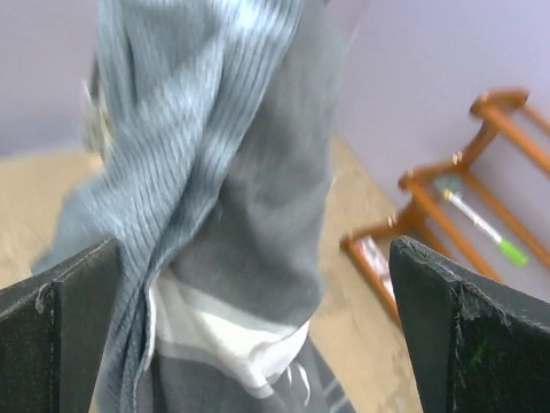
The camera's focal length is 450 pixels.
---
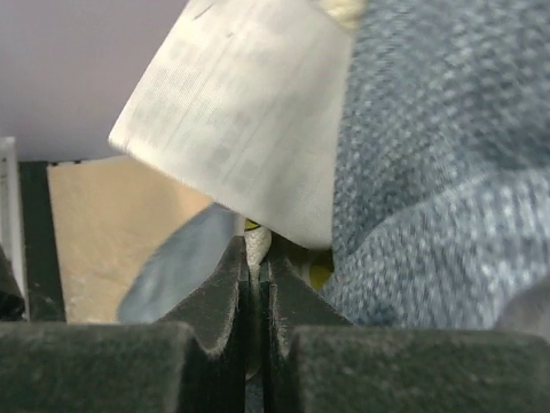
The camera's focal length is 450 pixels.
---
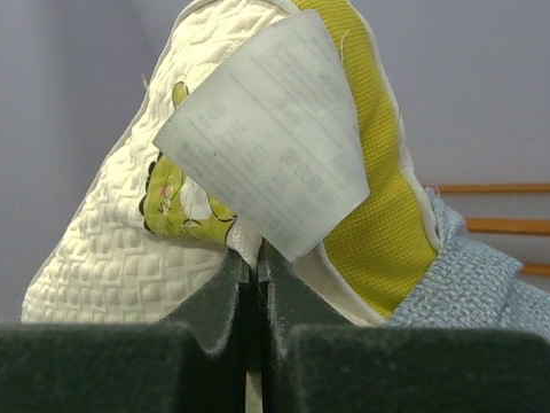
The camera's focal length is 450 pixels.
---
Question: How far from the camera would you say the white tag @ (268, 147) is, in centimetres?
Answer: 11.7 centimeters.

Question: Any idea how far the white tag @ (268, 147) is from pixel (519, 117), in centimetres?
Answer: 55.0 centimeters.

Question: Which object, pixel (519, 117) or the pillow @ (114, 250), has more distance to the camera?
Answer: Pixel (519, 117).

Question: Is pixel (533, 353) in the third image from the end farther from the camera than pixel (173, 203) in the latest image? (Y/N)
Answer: N.

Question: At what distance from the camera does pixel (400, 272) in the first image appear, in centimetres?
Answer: 14.0 centimeters.

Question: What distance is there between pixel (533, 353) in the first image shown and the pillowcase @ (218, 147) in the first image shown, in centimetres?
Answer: 10.5 centimeters.

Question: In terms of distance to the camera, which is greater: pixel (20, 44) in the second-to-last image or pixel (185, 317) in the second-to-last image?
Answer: Pixel (20, 44) in the second-to-last image.

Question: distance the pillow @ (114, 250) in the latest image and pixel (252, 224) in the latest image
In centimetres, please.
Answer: 8.5 centimeters.

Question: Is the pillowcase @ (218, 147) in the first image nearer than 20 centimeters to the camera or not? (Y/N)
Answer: Y.

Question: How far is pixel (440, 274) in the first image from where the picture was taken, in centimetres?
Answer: 11.1 centimeters.

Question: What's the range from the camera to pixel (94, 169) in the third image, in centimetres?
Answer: 80.5 centimeters.

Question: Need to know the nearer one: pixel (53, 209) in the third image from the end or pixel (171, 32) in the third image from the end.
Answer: Pixel (171, 32) in the third image from the end.

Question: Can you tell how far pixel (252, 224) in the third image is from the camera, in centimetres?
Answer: 12.2 centimeters.

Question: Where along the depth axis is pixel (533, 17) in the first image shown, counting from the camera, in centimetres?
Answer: 61.0 centimeters.

